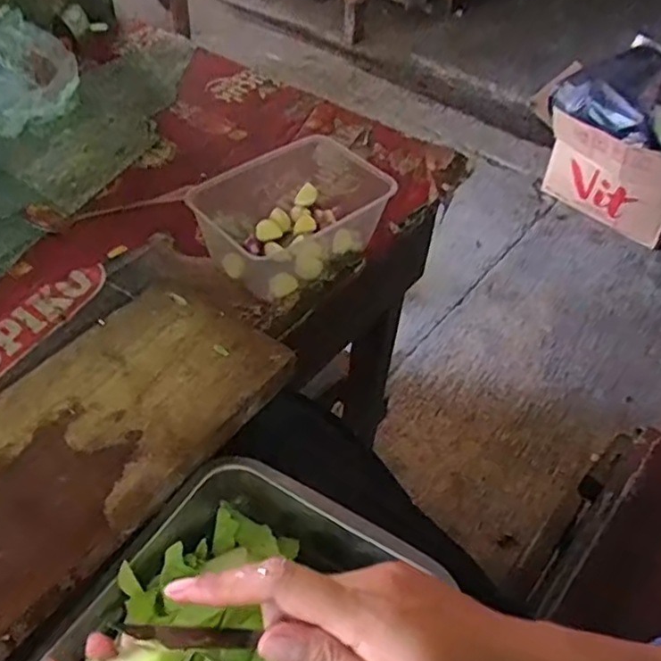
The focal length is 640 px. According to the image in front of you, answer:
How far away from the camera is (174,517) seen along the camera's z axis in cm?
44.5

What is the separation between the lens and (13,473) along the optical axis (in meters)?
0.428

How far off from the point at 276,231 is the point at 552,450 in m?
0.871

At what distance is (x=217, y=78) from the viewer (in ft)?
2.879

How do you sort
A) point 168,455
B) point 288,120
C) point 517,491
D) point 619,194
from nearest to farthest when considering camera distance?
point 168,455, point 288,120, point 517,491, point 619,194

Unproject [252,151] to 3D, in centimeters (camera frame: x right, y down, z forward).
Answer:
(-9.2, -20.1, 76.3)

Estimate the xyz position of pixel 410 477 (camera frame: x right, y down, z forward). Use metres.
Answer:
(0.154, 0.290, 1.236)

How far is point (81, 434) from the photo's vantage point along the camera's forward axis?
45.2cm

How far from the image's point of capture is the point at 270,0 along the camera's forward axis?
2679mm

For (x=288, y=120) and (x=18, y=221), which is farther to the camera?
(x=288, y=120)

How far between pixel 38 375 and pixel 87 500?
4.81 inches

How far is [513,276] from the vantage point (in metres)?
1.632

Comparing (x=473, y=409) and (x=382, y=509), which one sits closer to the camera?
(x=382, y=509)

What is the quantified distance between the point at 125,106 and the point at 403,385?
0.787 metres

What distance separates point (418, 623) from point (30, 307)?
18.48 inches

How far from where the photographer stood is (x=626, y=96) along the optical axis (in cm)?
153.8

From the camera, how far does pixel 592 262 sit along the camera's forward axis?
5.319 ft

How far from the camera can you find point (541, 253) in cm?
166.1

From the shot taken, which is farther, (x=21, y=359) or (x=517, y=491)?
(x=517, y=491)

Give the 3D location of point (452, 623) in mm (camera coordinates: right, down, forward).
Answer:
(51, 123, 260)

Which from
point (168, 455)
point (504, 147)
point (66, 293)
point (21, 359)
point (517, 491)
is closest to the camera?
point (168, 455)

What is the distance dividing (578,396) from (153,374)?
43.29 inches

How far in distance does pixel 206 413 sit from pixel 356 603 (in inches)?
10.03
